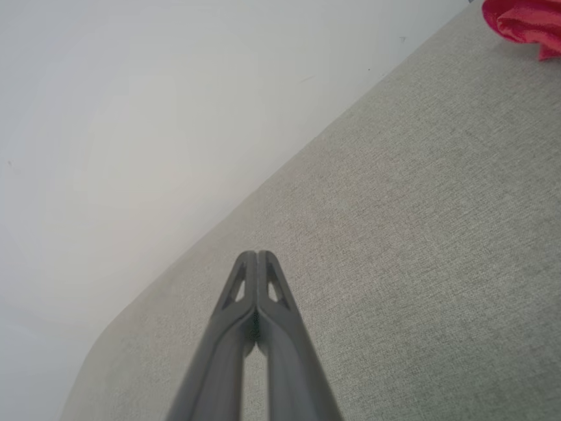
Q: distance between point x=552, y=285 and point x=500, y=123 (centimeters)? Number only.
11.7
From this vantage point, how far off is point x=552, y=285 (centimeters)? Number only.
14.7
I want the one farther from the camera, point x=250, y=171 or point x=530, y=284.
point x=250, y=171
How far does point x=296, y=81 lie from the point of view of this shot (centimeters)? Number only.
56.2
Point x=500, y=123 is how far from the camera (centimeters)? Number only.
21.9
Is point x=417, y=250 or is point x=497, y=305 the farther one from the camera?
point x=417, y=250
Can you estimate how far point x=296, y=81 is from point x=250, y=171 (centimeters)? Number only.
17.3
